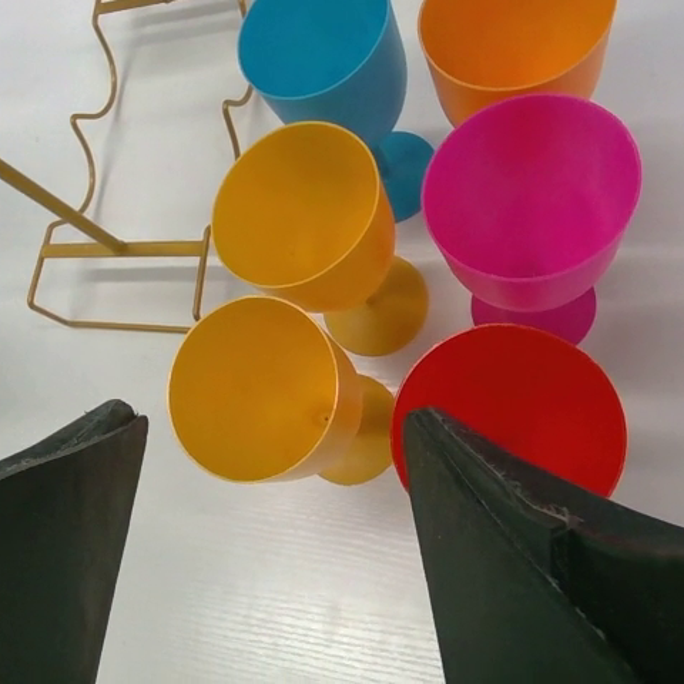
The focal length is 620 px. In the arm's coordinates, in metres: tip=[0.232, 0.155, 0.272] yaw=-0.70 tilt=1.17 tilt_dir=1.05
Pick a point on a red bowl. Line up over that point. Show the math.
Red bowl: at (510, 381)
Going straight down, the gripper lands at: (436, 468)
Error right in the picture ≈ 0.053 m
Error up in the picture ≈ 0.026 m
Picture right, in the arm's axes = (cos(yaw), sin(yaw)) = (cos(-0.70), sin(-0.70)) = (0.765, -0.644)
Picture up, in the arm's axes = (-sin(yaw), cos(yaw)) = (0.644, 0.765)
Move = error right × picture right + error up × picture up = 0.053 × (0.765, -0.644) + 0.026 × (0.644, 0.765) = (0.057, -0.014) m
Goal = tip + move = (0.232, 0.155) + (0.057, -0.014) = (0.289, 0.141) m
Length of the move = √(0.057² + (-0.014)²) = 0.059 m
Lined up before moving (within 0.02 m)? 0.059 ≥ 0.02, so no
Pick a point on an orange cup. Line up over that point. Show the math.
Orange cup: at (506, 49)
Going straight down, the gripper lands at: (436, 468)
Error right in the picture ≈ 0.064 m
Error up in the picture ≈ 0.199 m
Picture right, in the arm's axes = (cos(yaw), sin(yaw)) = (cos(-0.70), sin(-0.70)) = (0.765, -0.644)
Picture up, in the arm's axes = (-sin(yaw), cos(yaw)) = (0.644, 0.765)
Move = error right × picture right + error up × picture up = 0.064 × (0.765, -0.644) + 0.199 × (0.644, 0.765) = (0.177, 0.111) m
Goal = tip + move = (0.232, 0.155) + (0.177, 0.111) = (0.409, 0.266) m
Length of the move = √(0.177² + 0.111²) = 0.209 m
Lined up before moving (within 0.02 m)? 0.209 ≥ 0.02, so no
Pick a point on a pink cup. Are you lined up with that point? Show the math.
Pink cup: at (536, 170)
Going straight down, the gripper lands at: (436, 468)
Error right in the picture ≈ 0.071 m
Error up in the picture ≈ 0.133 m
Picture right, in the arm's axes = (cos(yaw), sin(yaw)) = (cos(-0.70), sin(-0.70)) = (0.765, -0.644)
Picture up, in the arm's axes = (-sin(yaw), cos(yaw)) = (0.644, 0.765)
Move = error right × picture right + error up × picture up = 0.071 × (0.765, -0.644) + 0.133 × (0.644, 0.765) = (0.140, 0.056) m
Goal = tip + move = (0.232, 0.155) + (0.140, 0.056) = (0.372, 0.211) m
Length of the move = √(0.140² + 0.056²) = 0.151 m
Lined up (within 0.02 m)? 0.151 ≥ 0.02, so no
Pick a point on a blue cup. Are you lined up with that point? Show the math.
Blue cup: at (318, 46)
Going straight down, the gripper lands at: (436, 468)
Error right in the picture ≈ -0.030 m
Error up in the picture ≈ 0.218 m
Picture right, in the arm's axes = (cos(yaw), sin(yaw)) = (cos(-0.70), sin(-0.70)) = (0.765, -0.644)
Picture up, in the arm's axes = (-sin(yaw), cos(yaw)) = (0.644, 0.765)
Move = error right × picture right + error up × picture up = -0.030 × (0.765, -0.644) + 0.218 × (0.644, 0.765) = (0.117, 0.186) m
Goal = tip + move = (0.232, 0.155) + (0.117, 0.186) = (0.349, 0.341) m
Length of the move = √(0.117² + 0.186²) = 0.220 m
Lined up (within 0.02 m)? 0.220 ≥ 0.02, so no
